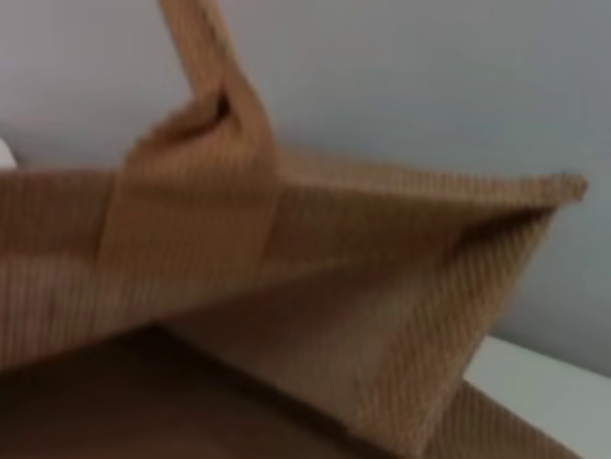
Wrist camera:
The depth at the spot at pixel (365, 59) is 0.434 m.
The spot at pixel (129, 392) appears at a camera distance of 0.371 m.
Along the camera's viewing axis, the spot at pixel (77, 413) is 0.361 m out.
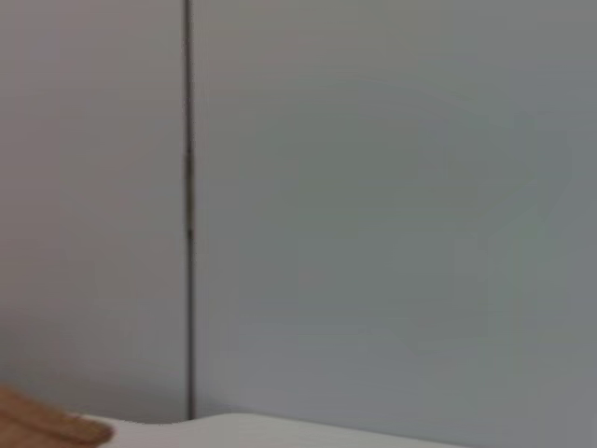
The depth at the spot at pixel (251, 161) is 0.309 m.
The spot at pixel (347, 81) appears at a camera distance of 0.288 m.
Along the camera's viewing axis, the spot at pixel (167, 243) is 0.330 m out.
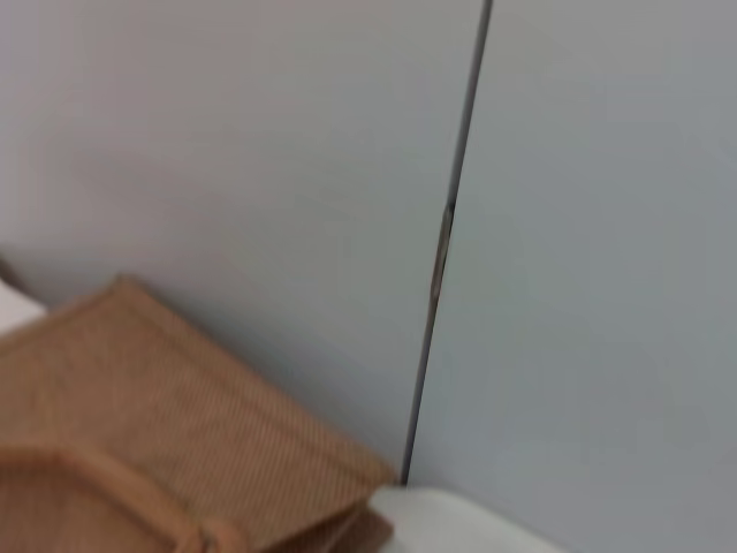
The depth at the spot at pixel (390, 507) is 0.376 m.
The spot at pixel (624, 446) appears at a camera distance of 0.310 m.
Along the camera's viewing axis, the spot at pixel (199, 176) is 0.396 m out.
